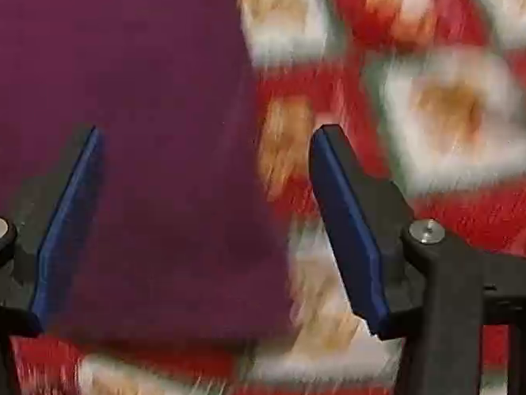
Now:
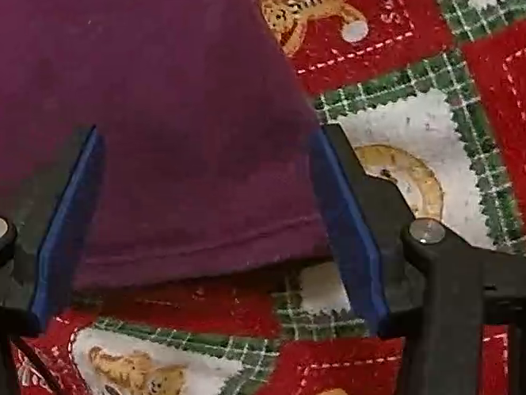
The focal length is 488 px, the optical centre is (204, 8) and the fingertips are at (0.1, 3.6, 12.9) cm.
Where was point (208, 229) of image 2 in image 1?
[194, 306]
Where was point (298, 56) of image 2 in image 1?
[278, 199]
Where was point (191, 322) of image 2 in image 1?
[170, 365]
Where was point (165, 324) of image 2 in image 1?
[150, 364]
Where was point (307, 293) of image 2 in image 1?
[258, 361]
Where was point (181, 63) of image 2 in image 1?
[187, 171]
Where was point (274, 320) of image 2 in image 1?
[231, 373]
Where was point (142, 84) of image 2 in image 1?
[150, 178]
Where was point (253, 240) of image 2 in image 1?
[226, 314]
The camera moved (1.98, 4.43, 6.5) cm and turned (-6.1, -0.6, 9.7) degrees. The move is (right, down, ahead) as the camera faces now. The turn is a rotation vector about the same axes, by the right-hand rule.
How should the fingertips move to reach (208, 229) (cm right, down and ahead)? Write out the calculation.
Match in image 1: (194, 306)
Lens distortion: too large to triangulate
Estimated depth ≈ 16.1 cm
Right of the camera ≈ 0.2 cm
Down from the camera ≈ 7.8 cm
Offset = (right, down, depth) - fingertips = (0.2, 7.8, 16.1) - (0.1, 3.6, 12.9) = (0.1, 4.2, 3.2) cm
Between the fingers? no
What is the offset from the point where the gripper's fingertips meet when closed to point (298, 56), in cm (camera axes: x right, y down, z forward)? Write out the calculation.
Match in image 1: (278, 199)
Lens distortion: too large to triangulate
Estimated depth ≈ 19.0 cm
Right of the camera = (x - centre x) · depth / focal length = (298 - 204) · 19.0 / 488 = 3.7 cm
Down from the camera = (y - centre y) · depth / focal length = (56 - 8) · 19.0 / 488 = 1.9 cm
Offset = (right, down, depth) - fingertips = (3.7, 1.9, 19.0) - (0.1, 3.6, 12.9) = (3.6, -1.7, 6.1) cm
Between the fingers? no
